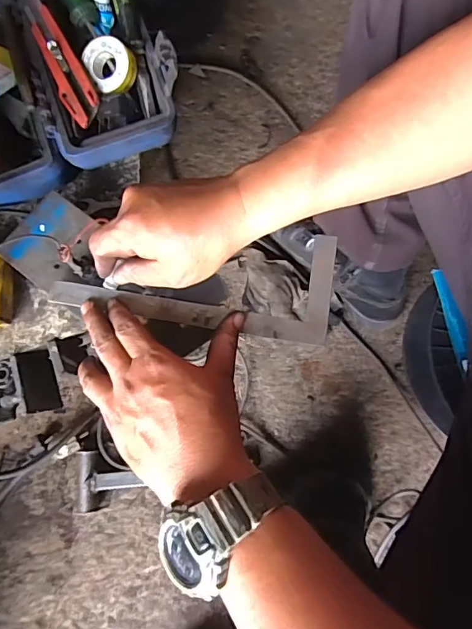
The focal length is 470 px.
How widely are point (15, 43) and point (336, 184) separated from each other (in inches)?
14.40

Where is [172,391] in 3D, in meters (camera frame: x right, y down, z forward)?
(-0.045, 0.048, 0.336)

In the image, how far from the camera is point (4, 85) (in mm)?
437

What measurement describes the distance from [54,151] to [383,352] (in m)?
0.574

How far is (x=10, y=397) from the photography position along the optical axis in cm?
45.9

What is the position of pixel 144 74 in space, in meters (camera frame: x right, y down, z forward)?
(-0.093, -0.246, 0.441)

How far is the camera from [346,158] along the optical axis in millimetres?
313

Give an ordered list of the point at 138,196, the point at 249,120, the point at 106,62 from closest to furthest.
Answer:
the point at 138,196
the point at 106,62
the point at 249,120

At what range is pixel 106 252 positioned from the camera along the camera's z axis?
1.127ft

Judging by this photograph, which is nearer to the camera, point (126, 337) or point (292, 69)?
point (126, 337)

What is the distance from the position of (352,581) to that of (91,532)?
0.550 m

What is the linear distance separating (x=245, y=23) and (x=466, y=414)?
2.608ft

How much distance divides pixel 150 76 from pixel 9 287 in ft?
0.835

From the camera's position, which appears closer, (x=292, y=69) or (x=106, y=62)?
(x=106, y=62)

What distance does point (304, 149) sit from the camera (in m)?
0.318

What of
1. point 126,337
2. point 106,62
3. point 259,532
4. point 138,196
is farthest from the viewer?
point 106,62

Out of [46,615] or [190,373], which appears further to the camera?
[46,615]

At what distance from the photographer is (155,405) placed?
0.337 m

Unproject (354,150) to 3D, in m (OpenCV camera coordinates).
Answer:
(0.080, -0.115, 0.310)

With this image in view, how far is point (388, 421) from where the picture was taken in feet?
2.487

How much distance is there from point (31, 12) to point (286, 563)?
1.723 ft

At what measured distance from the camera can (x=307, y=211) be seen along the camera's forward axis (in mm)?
333

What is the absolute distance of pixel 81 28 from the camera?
440mm
